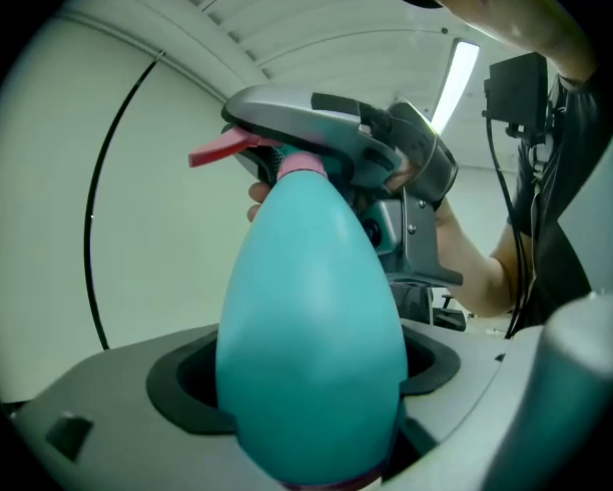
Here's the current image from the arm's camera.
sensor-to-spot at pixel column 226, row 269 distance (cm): 117.6
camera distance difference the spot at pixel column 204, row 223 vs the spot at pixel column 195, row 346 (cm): 92.9
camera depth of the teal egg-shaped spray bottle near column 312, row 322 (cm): 5.9
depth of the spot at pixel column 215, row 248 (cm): 108.1
